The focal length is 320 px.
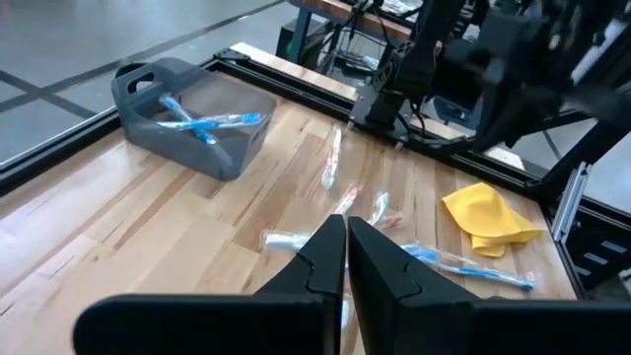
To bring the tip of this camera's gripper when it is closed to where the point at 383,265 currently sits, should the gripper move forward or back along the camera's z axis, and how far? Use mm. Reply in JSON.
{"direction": "back", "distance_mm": 39}

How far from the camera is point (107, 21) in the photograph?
2.620 meters

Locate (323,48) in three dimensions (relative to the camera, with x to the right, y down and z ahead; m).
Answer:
(0.050, -1.029, 2.495)

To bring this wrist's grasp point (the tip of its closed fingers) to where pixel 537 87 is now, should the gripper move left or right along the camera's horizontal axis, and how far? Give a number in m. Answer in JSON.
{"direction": "right", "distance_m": 0.191}

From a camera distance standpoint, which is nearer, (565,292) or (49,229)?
(49,229)

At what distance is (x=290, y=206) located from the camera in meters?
0.448

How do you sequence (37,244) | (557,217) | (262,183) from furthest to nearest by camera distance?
(557,217) > (262,183) > (37,244)

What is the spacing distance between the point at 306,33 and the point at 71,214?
5.149 ft

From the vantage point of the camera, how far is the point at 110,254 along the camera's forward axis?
1.070 ft

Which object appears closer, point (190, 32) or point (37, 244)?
point (37, 244)

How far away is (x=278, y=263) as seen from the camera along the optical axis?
1.230 feet

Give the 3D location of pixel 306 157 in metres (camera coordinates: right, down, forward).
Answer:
(-0.019, -0.039, 0.541)

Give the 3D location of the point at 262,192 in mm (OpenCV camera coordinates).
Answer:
(-77, 18, 453)

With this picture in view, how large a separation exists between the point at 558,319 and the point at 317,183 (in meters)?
0.465

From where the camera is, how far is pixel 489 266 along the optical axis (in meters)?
0.468

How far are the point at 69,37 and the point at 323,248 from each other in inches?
118.06

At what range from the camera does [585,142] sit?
22.15 inches

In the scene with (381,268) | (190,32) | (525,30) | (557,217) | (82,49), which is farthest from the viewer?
(190,32)

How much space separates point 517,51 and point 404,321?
0.980 ft

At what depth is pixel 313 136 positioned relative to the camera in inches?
23.38

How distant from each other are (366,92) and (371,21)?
90.9cm

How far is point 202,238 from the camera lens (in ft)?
1.217

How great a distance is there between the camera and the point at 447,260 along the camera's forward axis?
454mm

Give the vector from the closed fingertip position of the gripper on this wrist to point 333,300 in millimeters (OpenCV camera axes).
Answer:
(-7, 3, -51)

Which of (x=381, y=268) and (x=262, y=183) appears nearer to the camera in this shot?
(x=381, y=268)

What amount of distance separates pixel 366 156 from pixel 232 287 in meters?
0.352

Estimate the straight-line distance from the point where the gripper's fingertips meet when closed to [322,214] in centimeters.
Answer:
34.6
